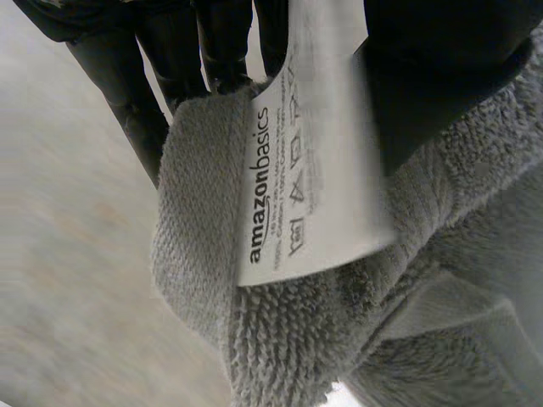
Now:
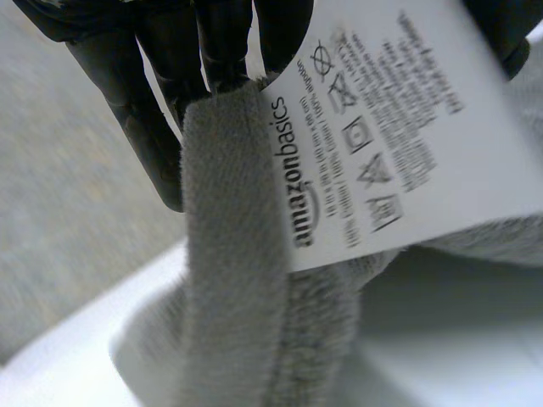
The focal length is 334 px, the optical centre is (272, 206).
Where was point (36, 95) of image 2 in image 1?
[134, 267]
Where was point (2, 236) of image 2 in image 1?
[146, 390]
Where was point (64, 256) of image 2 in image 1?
[196, 388]
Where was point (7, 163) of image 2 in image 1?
[131, 330]
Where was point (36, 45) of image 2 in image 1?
[123, 229]
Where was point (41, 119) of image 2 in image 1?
[143, 285]
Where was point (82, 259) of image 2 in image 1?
[210, 385]
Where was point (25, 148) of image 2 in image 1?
[139, 313]
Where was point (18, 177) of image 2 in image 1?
[142, 338]
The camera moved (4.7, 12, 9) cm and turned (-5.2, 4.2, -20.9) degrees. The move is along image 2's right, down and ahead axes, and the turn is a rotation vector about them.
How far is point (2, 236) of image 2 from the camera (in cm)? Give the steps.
Same point in image 1: (146, 390)
Lens distortion: small
Corrected for the turn = (146, 390) rotated by (5.2, -4.2, 20.9) degrees = (70, 299)
Shift in x = 70 - 2 = 68 px
Pixels from centre = 70 - 272 = -202 px
Depth = (focal length * move right - pixels from centre * move ahead) / shift = (334 * 4.7 - (-202) * 9) / 68 = (1569.8 - (-1818)) / 68 = 3387.8 / 68 = 49.8 cm
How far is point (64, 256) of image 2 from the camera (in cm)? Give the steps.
Same point in image 1: (196, 388)
Lens distortion: small
Corrected for the turn = (196, 388) rotated by (5.2, -4.2, 20.9) degrees = (120, 313)
Shift in y = 313 - 256 = 57 px
Pixels from centre = 313 - 206 = 107 px
Depth = (focal length * move down - pixels from centre * move ahead) / shift = (334 * 12 - 107 * 9) / 57 = (4008 - 963) / 57 = 3045 / 57 = 53.4 cm
